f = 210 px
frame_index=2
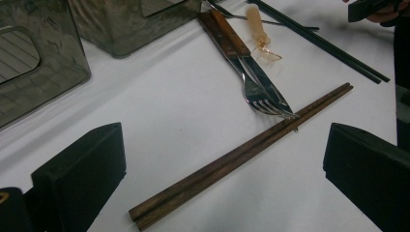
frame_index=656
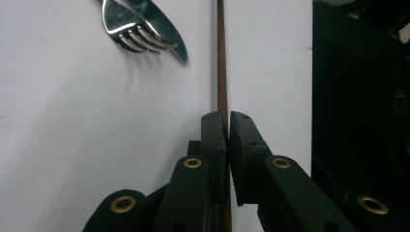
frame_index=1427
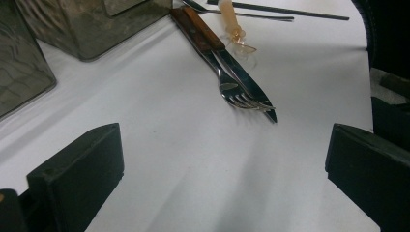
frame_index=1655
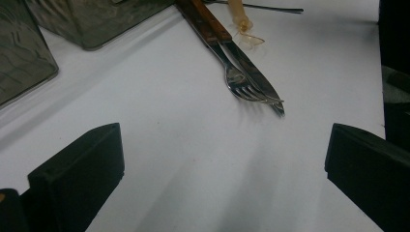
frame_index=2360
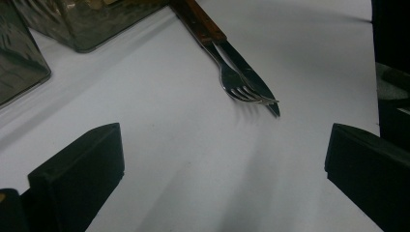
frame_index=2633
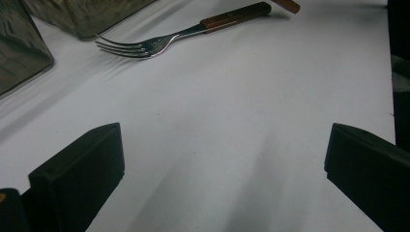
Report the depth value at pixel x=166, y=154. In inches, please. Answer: approximately 5.3 inches
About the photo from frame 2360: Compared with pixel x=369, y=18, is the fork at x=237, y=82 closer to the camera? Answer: yes
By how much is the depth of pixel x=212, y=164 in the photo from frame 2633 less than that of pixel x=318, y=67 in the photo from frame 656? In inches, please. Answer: 4.4 inches
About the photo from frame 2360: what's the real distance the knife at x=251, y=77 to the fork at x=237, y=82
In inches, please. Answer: approximately 0.7 inches
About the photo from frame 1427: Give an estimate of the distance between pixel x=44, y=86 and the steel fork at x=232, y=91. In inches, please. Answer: approximately 6.3 inches
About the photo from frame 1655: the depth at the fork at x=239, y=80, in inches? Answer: approximately 7.6 inches
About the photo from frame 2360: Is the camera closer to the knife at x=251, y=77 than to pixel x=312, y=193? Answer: no
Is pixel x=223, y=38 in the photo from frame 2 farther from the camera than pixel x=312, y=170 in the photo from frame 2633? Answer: yes
